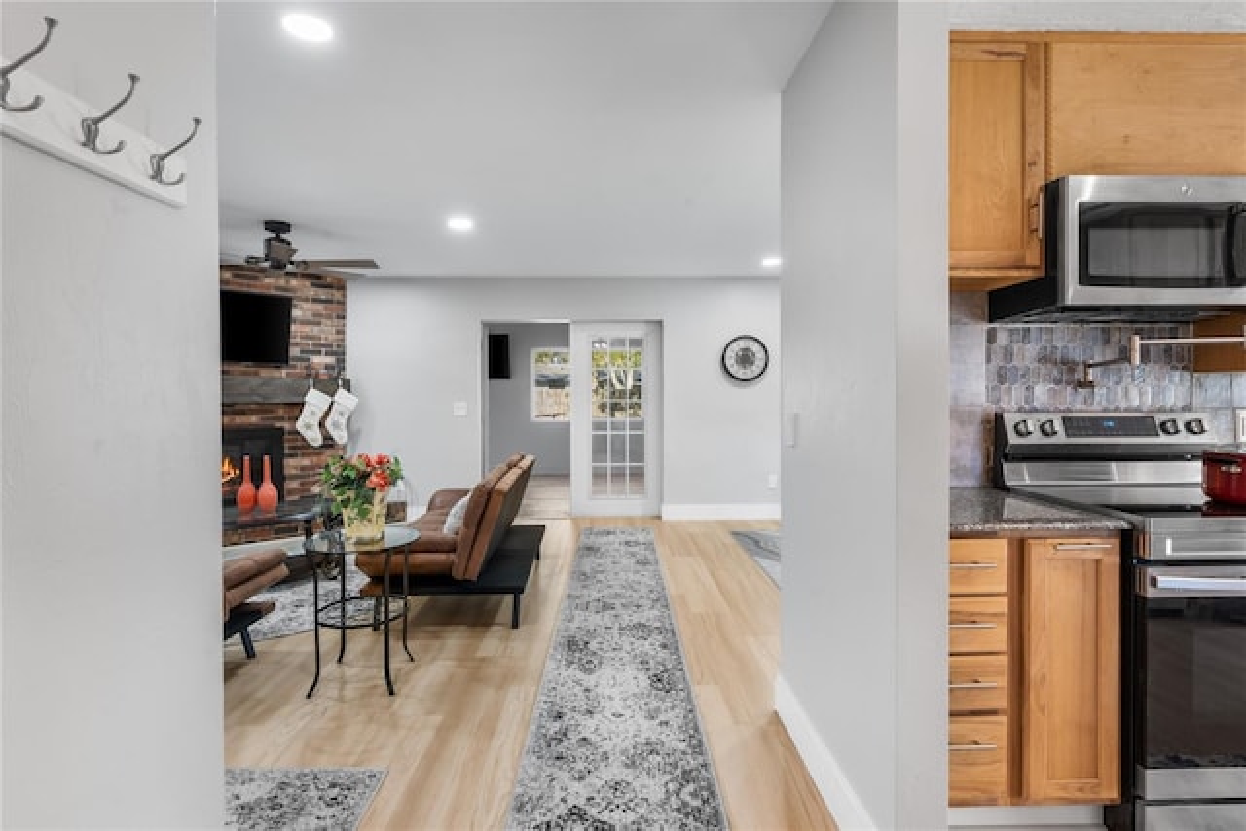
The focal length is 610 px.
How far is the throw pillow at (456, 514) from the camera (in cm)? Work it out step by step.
Opposite edges: (464, 495), (450, 535)
Physical size ≈ 25.6 cm
Size in pixels = √((464 - 450)² + (535 - 495)²) = 42 px
Distance = focal length × physical size / size in pixels = 610 × 25.6 / 42 = 371.8 cm
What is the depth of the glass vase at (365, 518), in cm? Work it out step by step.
Opposite edges: (374, 492), (374, 543)
Physical size ≈ 23.6 cm
Size in pixels = 543 - 492 = 51 px
Distance = focal length × physical size / size in pixels = 610 × 23.6 / 51 = 282.3 cm
